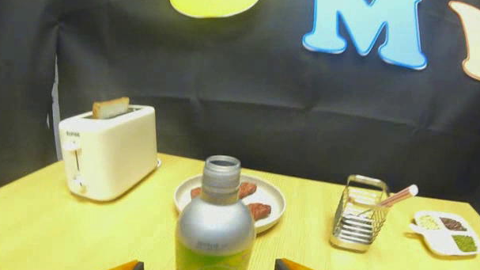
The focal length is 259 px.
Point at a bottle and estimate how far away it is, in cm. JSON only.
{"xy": [214, 244], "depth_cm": 16.0}
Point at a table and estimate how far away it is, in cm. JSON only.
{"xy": [54, 233], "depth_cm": 34.8}
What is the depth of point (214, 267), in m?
0.167
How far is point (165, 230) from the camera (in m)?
0.391
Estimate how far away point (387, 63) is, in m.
0.473
